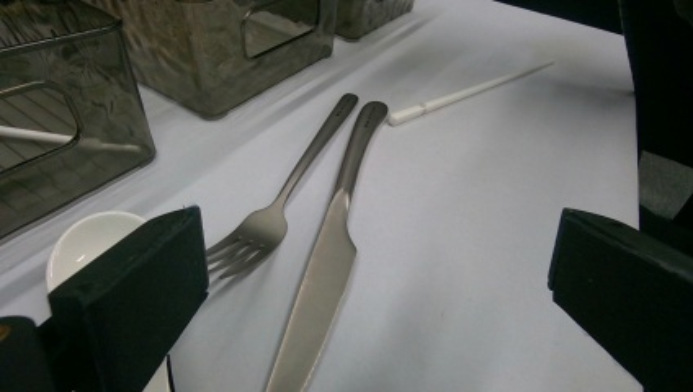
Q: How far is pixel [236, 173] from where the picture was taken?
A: 8.2 in
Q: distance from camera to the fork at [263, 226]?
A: 7.2 in
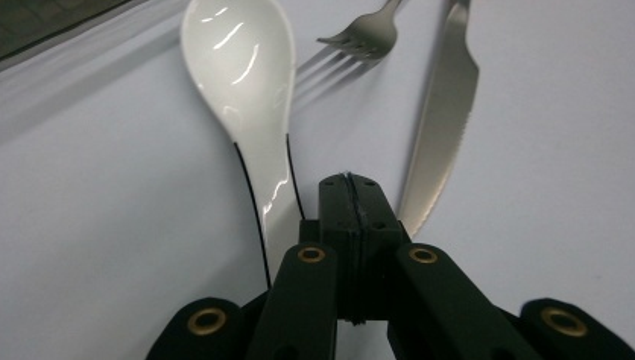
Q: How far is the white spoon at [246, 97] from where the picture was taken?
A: 4.9 in
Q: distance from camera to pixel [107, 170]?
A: 4.6 in
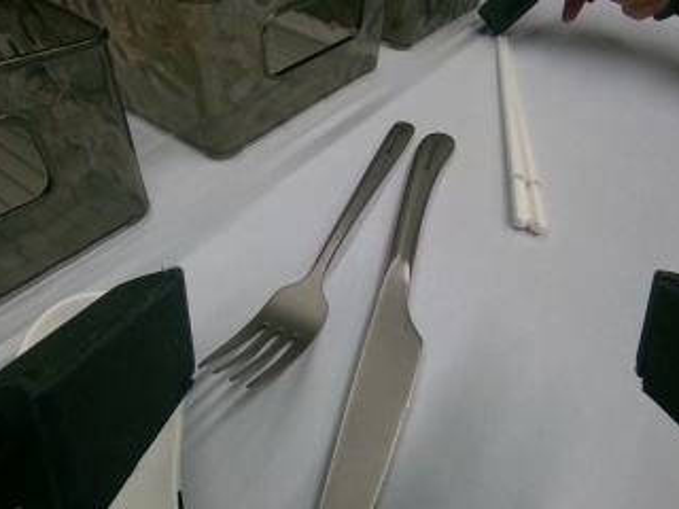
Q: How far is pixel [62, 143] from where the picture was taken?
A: 6.4 in
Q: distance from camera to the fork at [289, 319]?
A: 6.9 in
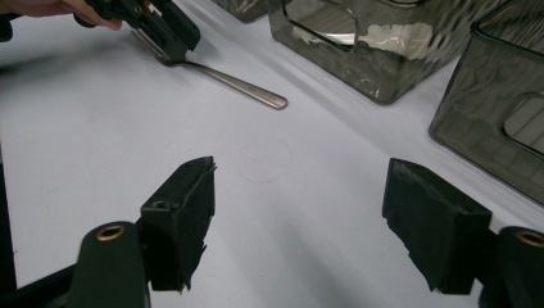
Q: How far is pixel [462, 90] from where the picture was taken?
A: 6.0 in
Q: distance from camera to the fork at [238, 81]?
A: 9.8 in
